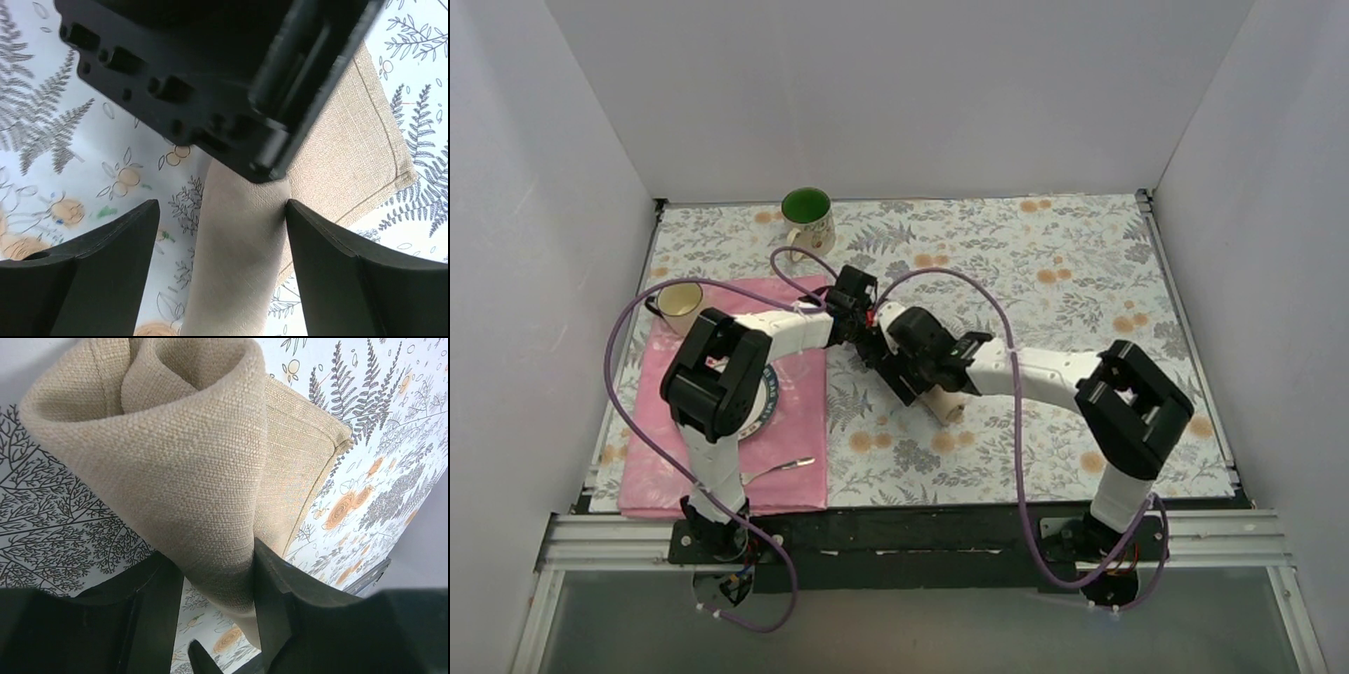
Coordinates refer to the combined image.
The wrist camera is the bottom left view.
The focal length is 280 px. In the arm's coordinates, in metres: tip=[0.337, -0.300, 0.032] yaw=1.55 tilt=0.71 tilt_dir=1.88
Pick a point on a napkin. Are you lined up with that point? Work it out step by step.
Napkin: at (294, 456)
Going straight down, the gripper lands at: (202, 529)
Offset right in the picture ~ 0.071 m
Offset up in the picture ~ 0.024 m
Picture right, in the arm's axes = (cos(yaw), sin(yaw)) = (cos(1.55), sin(1.55)) = (0.021, 1.000)
Picture up, in the arm's axes = (-sin(yaw), cos(yaw)) = (-1.000, 0.021)
Move = offset right * picture right + offset up * picture up = 0.071 * (0.021, 1.000) + 0.024 * (-1.000, 0.021) = (-0.023, 0.072) m
Target = tip + move = (0.337, -0.300) + (-0.023, 0.072) = (0.314, -0.228) m
Length of the move = sqrt((-0.023)**2 + 0.072**2) = 0.076 m
Lined up (within 0.02 m)? 0.076 >= 0.02, so no
